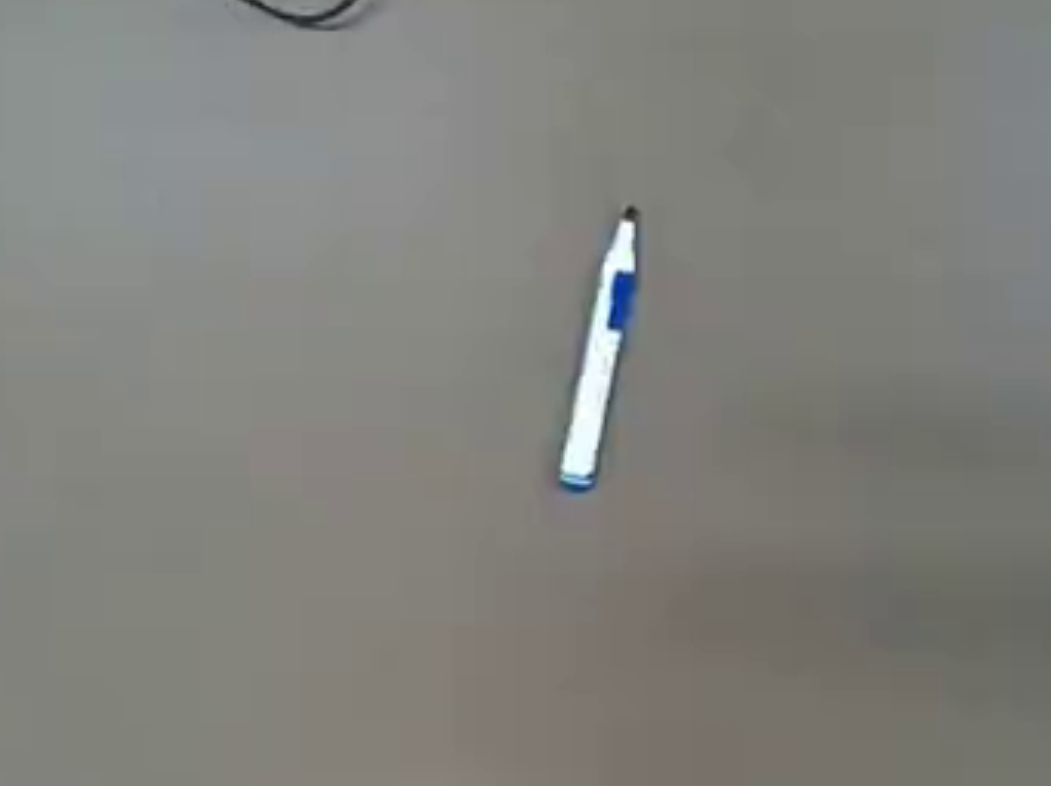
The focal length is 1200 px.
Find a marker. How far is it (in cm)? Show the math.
Position in the image: (596, 352)
Opposite edges: (573, 491), (634, 208)
Apparent size = sqrt((634 - 573)^2 + (491 - 208)^2) = 289 px
Physical size ≈ 13.8 cm
Depth = focal length * physical size / apparent size = 1200 * 13.8 / 289 = 57.3 cm
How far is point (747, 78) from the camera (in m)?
0.56
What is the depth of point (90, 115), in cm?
57.8
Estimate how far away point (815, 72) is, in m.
0.55
